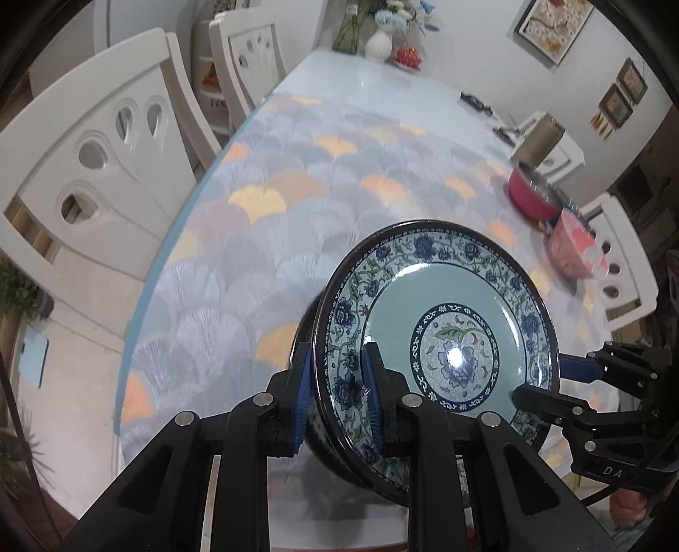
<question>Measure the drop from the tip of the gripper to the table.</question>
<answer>I'd estimate 5.6 centimeters.</answer>
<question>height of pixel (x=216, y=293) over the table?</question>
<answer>It's 0.0 centimeters up.</answer>
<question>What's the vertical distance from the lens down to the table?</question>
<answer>The camera is at 18.4 centimeters.</answer>
